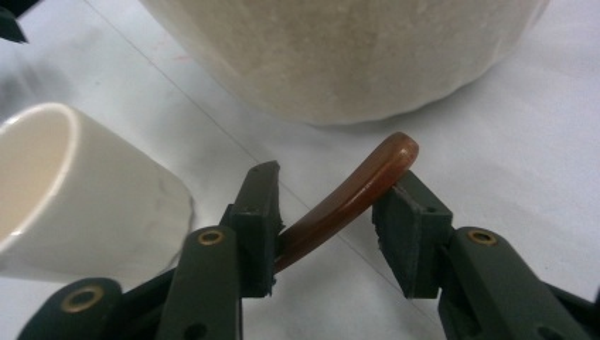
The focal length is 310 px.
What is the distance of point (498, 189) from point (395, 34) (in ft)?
0.239

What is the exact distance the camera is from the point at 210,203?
0.158 m

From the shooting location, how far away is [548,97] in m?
0.123

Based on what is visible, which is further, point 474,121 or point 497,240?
point 474,121

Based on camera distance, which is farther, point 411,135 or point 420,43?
point 411,135

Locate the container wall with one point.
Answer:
[340,48]

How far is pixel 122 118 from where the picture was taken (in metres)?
0.219

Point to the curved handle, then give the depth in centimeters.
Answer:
[354, 194], 8.7 centimeters

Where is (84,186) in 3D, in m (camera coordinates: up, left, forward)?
(-0.006, 0.071, 0.100)

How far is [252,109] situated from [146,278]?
0.102 m

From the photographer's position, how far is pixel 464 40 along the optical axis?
9.2cm

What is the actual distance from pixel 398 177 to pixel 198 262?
0.056 metres

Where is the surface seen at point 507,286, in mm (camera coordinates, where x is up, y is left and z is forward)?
(-21, -37, 54)

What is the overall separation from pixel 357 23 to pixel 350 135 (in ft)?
0.234

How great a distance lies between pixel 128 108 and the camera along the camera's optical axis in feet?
0.729

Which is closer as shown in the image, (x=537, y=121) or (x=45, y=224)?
(x=45, y=224)

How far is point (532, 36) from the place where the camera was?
0.137 m

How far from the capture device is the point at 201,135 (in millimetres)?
183

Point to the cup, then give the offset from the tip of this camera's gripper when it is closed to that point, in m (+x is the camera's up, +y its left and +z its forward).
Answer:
(77,191), offset (-0.001, 0.081, -0.014)

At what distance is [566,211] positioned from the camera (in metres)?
0.105
